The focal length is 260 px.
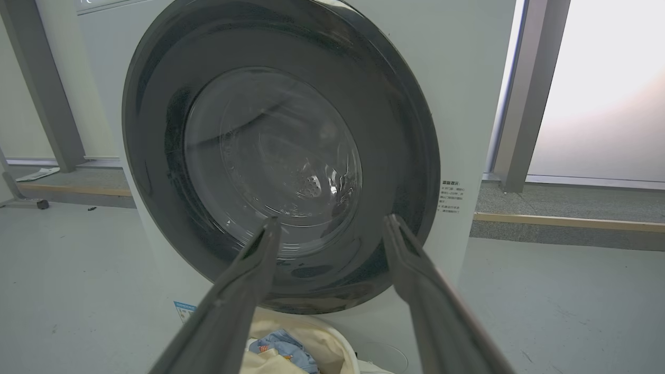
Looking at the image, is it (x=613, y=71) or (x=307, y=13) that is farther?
(x=613, y=71)

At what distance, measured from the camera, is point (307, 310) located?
0.436 metres

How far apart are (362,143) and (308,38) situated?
5.30 inches

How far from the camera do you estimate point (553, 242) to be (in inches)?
39.42

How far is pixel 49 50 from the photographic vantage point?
1.376m

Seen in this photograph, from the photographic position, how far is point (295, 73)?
12.76 inches

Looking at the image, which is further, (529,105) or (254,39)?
(529,105)

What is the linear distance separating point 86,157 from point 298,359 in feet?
6.752

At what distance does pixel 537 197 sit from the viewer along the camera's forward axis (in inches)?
44.90

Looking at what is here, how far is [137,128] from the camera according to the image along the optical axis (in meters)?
0.384

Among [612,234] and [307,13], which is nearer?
[307,13]

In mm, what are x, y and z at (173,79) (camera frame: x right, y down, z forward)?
(-220, -149, 351)

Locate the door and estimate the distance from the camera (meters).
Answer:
(280, 155), 0.418 meters

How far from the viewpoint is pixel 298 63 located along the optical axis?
1.023 ft

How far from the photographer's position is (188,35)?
0.312 m

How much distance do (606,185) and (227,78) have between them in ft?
5.438

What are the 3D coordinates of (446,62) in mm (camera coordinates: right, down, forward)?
(129, -142, 291)

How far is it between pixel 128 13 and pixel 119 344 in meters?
0.755
